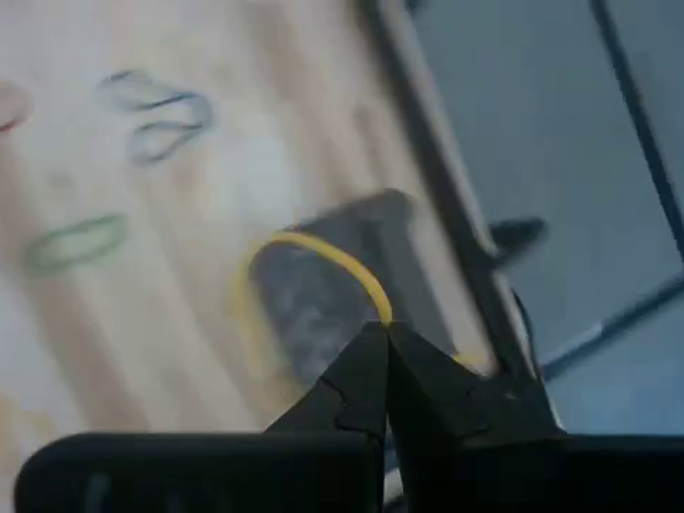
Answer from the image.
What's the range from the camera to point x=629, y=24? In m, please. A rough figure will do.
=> 1.69 m from the camera.
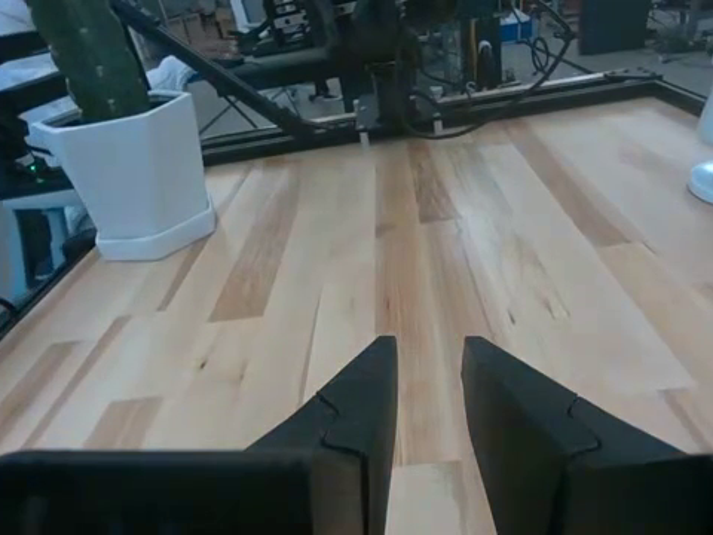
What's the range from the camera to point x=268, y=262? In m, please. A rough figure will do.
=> 0.45 m from the camera.
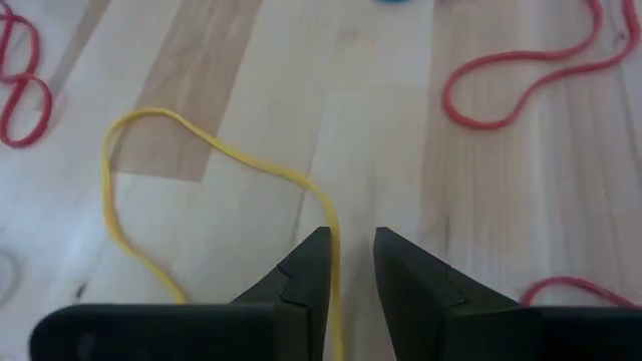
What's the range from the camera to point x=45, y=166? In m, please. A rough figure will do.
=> 0.15 m from the camera.
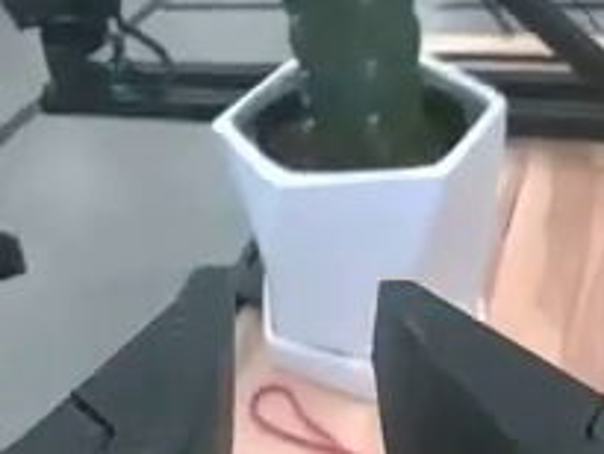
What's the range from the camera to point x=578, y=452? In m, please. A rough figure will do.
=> 0.07 m from the camera.
